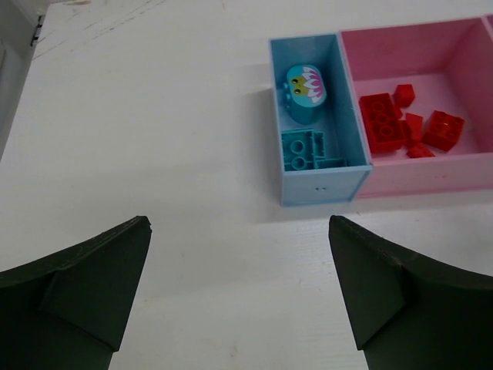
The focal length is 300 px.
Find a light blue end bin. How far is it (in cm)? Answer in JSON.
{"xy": [334, 184], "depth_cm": 27.2}
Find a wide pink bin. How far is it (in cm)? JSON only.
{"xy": [444, 58], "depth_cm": 35.3}
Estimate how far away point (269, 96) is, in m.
0.380
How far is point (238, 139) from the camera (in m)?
0.357
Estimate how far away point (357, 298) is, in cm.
11.1
